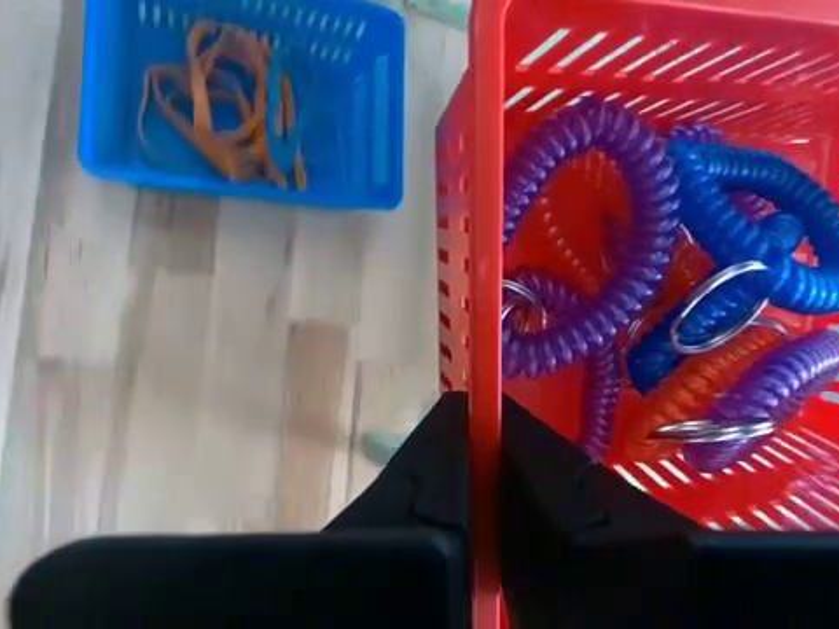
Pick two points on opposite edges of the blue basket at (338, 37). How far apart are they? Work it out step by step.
True size ≈ 15.4 cm
Edges: (82, 95), (402, 105)
Size in pixels = √((402 - 82)² + (105 - 95)²) = 320 px
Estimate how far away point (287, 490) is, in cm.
32.9
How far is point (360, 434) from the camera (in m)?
0.350
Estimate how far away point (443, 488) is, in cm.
6.7
